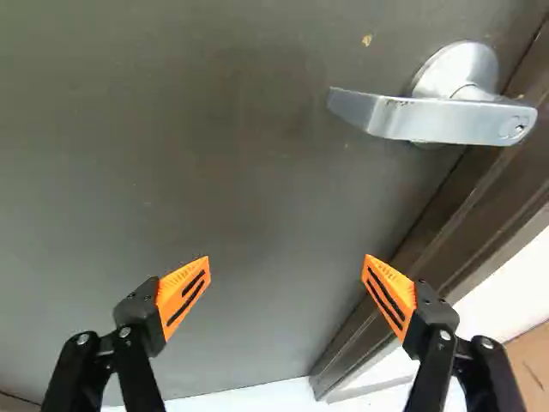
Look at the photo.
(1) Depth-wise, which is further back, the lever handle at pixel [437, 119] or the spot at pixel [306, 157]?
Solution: That would be the spot at pixel [306, 157].
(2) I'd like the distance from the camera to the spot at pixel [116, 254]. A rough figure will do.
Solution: The spot at pixel [116, 254] sits about 24cm away.
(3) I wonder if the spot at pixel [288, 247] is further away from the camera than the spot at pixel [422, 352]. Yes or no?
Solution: yes
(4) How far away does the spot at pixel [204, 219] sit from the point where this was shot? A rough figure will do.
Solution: 23cm.
